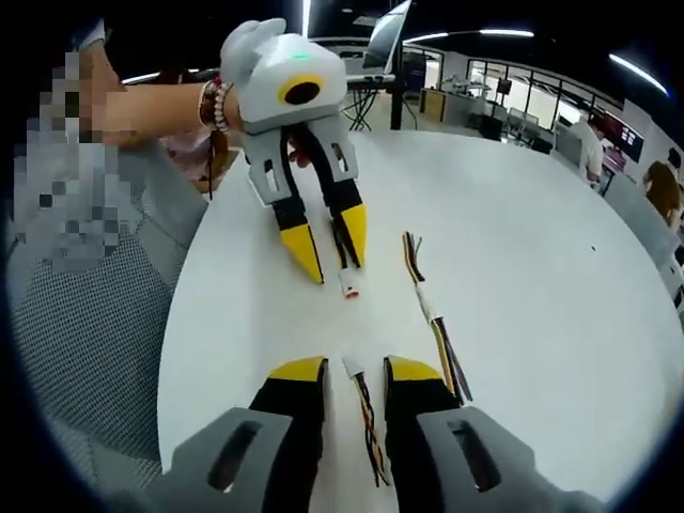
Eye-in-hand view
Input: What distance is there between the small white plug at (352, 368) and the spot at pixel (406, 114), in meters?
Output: Approx. 5.013 m.
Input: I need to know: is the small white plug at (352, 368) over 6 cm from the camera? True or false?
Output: True.
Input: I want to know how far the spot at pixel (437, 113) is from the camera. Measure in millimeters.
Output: Approx. 3923 mm.
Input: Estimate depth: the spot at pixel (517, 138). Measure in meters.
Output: Approx. 3.450 m.
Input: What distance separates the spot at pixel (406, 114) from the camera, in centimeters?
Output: Approx. 390.5 cm.
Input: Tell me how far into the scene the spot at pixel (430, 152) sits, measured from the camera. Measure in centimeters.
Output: Approx. 41.3 cm.
